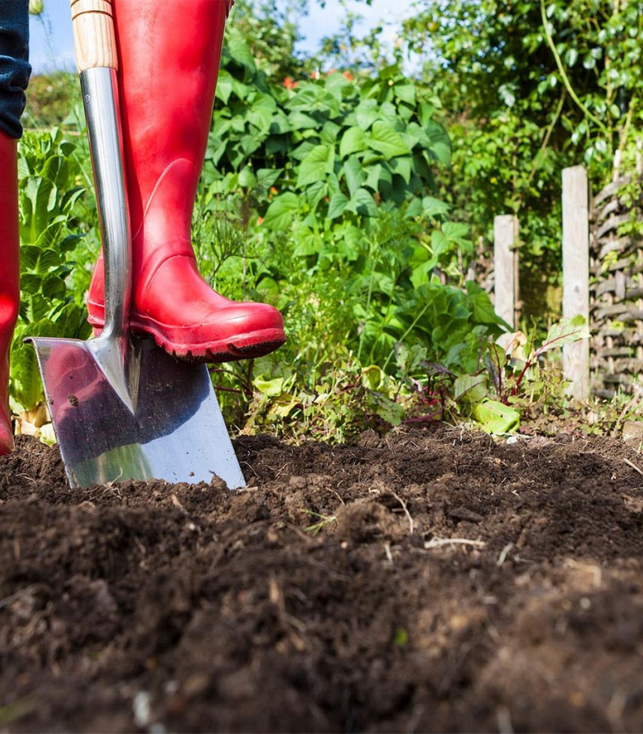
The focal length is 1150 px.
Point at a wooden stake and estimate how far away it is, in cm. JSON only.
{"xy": [576, 276], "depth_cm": 353.5}
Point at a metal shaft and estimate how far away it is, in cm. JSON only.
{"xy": [111, 192], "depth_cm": 171.5}
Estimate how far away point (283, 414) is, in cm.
211.5
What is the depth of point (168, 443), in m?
1.727
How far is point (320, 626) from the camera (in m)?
1.223
